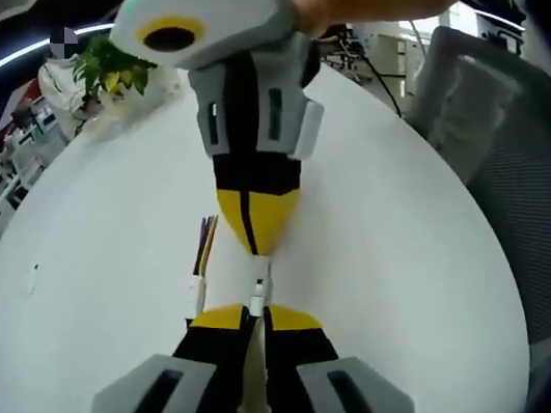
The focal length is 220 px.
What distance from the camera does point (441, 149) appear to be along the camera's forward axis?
0.215 metres

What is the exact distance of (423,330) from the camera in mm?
100

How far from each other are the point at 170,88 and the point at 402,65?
3602 mm

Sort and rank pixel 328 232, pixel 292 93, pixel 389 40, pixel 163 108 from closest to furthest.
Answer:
pixel 292 93 → pixel 328 232 → pixel 163 108 → pixel 389 40

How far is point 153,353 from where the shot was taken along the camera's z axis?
0.113 m

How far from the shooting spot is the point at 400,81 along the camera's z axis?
2558 mm

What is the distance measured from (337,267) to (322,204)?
6.0 centimetres

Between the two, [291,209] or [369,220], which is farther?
[369,220]

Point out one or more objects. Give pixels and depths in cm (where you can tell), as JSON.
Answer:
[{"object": "potted plant", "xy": [115, 62], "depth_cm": 37.3}, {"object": "grey mesh chair", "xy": [510, 154]}, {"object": "white table", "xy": [84, 257], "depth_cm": 18.1}]

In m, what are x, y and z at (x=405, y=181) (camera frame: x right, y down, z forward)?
(0.129, -0.025, 0.189)

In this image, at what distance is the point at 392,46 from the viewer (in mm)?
2291

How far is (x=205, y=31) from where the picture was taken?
0.066 m

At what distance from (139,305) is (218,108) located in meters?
0.162

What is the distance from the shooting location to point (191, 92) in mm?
549

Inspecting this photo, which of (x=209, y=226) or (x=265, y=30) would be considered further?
(x=209, y=226)

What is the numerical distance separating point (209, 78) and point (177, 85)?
57.9 centimetres

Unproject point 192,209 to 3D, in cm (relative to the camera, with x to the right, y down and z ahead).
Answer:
(-8.2, 0.3, 20.7)

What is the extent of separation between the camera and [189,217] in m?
0.200
